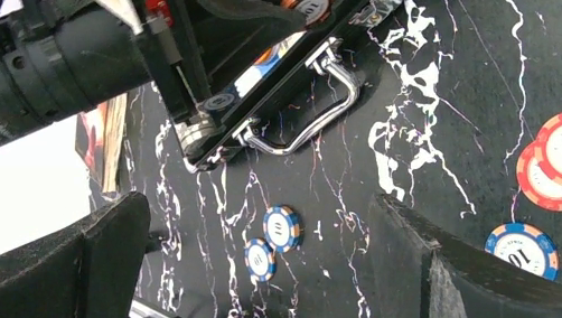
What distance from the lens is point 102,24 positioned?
0.723 ft

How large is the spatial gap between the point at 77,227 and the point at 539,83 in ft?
0.79

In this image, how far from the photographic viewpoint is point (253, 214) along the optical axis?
454mm

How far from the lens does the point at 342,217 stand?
1.224ft

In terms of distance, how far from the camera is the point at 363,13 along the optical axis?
0.983 feet

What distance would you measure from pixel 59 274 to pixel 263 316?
389 millimetres

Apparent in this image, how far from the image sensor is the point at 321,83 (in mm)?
374

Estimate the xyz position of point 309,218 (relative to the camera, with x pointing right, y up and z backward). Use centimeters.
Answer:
(2.3, -4.9, -40.0)

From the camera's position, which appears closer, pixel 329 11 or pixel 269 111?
pixel 329 11

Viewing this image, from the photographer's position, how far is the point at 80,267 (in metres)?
0.10

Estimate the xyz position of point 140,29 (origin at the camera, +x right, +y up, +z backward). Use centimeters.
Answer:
(-6.0, 5.5, -20.4)

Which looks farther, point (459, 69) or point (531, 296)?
point (459, 69)

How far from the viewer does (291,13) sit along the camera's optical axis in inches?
11.18

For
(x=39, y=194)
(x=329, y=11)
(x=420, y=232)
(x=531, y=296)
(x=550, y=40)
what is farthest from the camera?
(x=39, y=194)

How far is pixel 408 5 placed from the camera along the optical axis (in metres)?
0.31

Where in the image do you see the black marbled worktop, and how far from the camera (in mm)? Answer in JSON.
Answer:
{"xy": [477, 7], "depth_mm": 278}

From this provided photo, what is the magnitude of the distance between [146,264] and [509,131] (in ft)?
1.63

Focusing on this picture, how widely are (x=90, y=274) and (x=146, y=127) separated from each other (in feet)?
1.69
